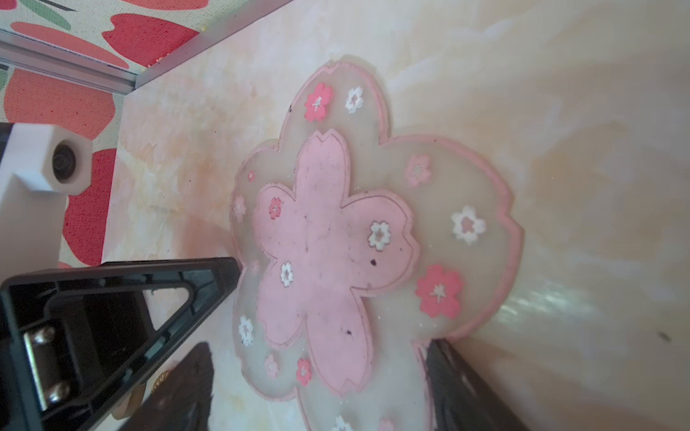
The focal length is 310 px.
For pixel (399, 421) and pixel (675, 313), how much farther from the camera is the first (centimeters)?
4.1 cm

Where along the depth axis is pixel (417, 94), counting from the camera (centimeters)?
11.2 cm

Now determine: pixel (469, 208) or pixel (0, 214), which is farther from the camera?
Pixel (0, 214)

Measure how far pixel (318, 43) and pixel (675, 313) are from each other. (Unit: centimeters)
14.9 cm

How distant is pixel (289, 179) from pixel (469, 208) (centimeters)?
8.7 cm

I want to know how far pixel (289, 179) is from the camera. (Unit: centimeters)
15.4 cm

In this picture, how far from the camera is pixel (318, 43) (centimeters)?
14.8 cm

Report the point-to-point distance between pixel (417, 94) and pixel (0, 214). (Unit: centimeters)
19.2 cm

